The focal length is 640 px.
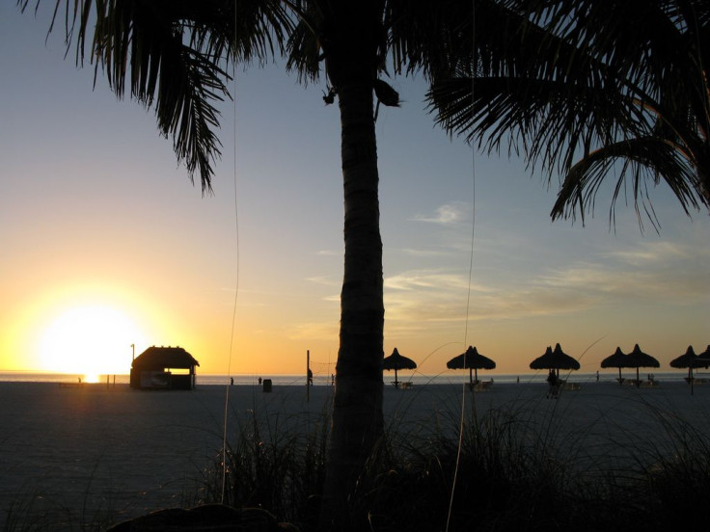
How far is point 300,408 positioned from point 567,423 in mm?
9167

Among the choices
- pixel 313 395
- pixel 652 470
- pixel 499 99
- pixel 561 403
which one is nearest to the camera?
pixel 652 470

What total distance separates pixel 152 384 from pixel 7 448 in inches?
1007

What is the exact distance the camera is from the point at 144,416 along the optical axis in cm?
1677

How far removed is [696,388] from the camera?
3734 cm

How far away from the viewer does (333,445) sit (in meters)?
3.72

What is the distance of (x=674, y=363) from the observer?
37.7 metres

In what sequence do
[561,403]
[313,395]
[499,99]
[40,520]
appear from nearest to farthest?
[40,520]
[499,99]
[561,403]
[313,395]

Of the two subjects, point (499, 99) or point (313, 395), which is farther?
point (313, 395)

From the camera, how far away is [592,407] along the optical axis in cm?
1761

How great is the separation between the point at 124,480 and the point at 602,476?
5.22 metres

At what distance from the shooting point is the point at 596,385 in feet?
136

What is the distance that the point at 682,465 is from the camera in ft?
11.4

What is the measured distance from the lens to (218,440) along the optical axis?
35.3ft

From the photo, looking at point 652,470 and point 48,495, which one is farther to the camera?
point 48,495

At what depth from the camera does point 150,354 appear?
37.1 metres

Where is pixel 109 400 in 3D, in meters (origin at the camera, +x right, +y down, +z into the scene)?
(-9.63, 5.28, 25.23)

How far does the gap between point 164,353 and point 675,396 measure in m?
26.7

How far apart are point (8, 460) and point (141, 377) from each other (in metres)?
27.8

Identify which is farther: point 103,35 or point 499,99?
point 499,99

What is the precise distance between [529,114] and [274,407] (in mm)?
17385

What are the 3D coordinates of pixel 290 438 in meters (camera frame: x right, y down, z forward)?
(-0.44, 1.17, 4.37)

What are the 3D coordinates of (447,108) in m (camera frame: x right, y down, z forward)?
(0.81, -1.38, 5.64)
